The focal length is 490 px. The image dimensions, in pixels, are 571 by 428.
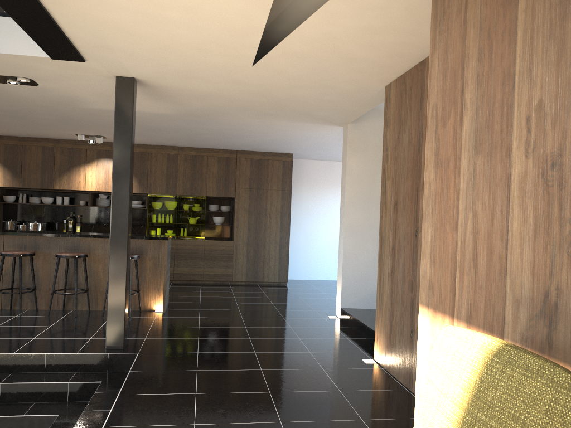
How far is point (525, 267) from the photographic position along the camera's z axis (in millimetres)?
1383

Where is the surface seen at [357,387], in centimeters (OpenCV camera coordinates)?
(59, 136, 406)

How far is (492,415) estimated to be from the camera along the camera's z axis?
1.04 m

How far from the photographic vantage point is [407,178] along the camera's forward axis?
13.9 ft

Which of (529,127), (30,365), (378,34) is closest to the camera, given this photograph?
(529,127)

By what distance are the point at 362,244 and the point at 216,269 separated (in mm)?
3962

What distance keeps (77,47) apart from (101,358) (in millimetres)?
2814

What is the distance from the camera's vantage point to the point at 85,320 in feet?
20.1

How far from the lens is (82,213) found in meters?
10.2

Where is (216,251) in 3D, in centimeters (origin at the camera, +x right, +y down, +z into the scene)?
(-139, 62, 988)

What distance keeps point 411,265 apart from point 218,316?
335cm

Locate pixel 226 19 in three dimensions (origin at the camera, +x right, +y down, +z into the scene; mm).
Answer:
(-399, -1367, 3351)

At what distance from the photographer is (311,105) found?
5766mm

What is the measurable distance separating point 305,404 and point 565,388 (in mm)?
2933

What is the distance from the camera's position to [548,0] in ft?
4.37

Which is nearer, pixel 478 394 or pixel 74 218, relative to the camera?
pixel 478 394

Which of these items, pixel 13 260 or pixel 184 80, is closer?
pixel 184 80

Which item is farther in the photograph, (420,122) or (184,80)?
(184,80)

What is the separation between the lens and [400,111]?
4.45 m

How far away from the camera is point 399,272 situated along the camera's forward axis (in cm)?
432

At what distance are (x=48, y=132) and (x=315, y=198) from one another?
5.52 metres

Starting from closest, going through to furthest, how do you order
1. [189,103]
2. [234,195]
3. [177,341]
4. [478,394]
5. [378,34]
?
[478,394], [378,34], [177,341], [189,103], [234,195]

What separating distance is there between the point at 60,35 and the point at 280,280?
23.2 ft
